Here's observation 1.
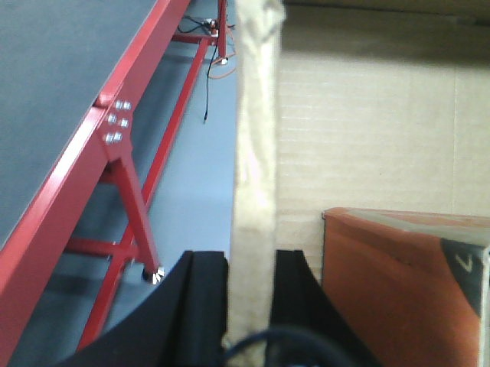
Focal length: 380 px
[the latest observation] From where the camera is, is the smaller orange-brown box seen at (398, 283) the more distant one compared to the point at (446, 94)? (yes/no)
no
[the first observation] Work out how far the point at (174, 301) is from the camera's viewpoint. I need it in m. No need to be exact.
The depth is 0.09 m.
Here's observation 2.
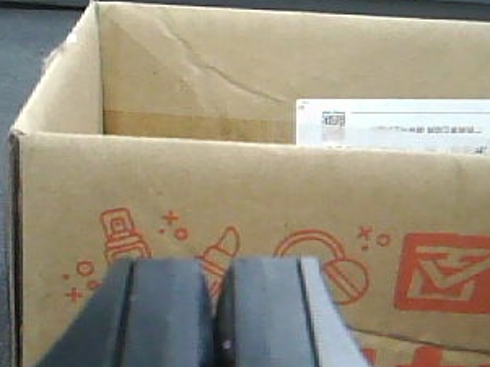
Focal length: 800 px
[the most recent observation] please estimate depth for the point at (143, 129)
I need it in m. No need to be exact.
It's about 0.36 m away.
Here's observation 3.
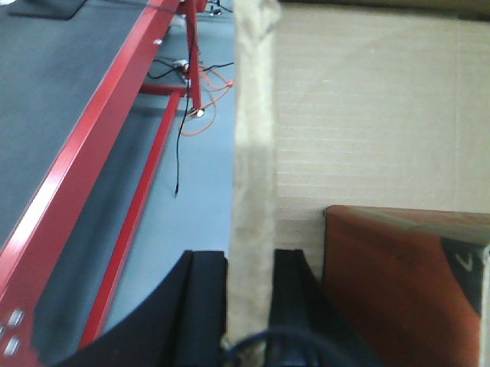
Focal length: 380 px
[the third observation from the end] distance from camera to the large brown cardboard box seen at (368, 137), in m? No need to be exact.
I'd estimate 0.27 m.
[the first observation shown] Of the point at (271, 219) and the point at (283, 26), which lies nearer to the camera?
It looks like the point at (271, 219) is nearer.
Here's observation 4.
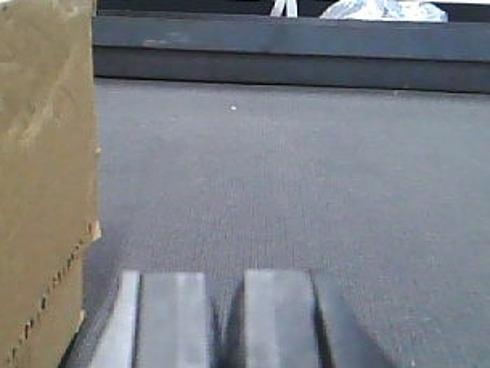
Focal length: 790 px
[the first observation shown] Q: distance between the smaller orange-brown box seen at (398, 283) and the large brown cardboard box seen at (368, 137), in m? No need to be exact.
Close to 0.12 m.
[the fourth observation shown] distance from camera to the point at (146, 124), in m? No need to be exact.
Maybe 0.83 m.
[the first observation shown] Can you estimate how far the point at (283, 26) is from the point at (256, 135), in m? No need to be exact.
0.21 m
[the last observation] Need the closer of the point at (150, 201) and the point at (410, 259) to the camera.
Should be the point at (410, 259).
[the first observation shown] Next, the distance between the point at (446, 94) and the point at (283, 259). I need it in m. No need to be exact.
0.24 m or so.
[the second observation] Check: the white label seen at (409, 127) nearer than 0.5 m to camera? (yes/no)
yes
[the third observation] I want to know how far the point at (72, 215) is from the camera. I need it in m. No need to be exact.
0.69 m or so.
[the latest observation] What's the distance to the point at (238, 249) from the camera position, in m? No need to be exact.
Estimated at 0.56 m.
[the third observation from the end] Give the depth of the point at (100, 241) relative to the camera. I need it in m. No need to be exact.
It's roughly 0.22 m from the lens.
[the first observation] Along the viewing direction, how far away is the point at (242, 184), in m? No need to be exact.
Roughly 0.08 m.
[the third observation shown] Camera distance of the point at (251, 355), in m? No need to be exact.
Close to 0.08 m.
